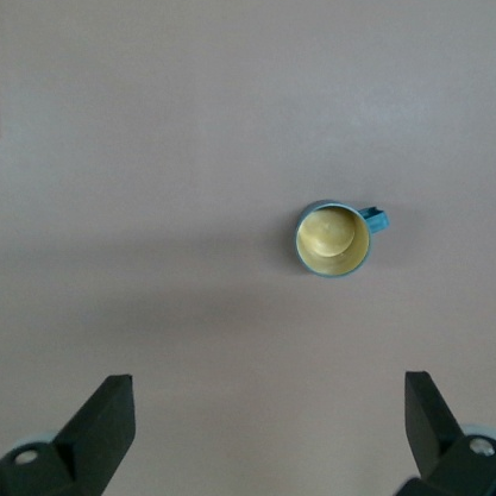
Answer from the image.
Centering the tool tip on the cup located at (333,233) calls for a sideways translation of 5.7 cm to the right.
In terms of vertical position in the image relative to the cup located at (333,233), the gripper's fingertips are further down.
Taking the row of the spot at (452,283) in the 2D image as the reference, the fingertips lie below it.
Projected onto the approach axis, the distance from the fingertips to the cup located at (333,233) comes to 42.2 cm.
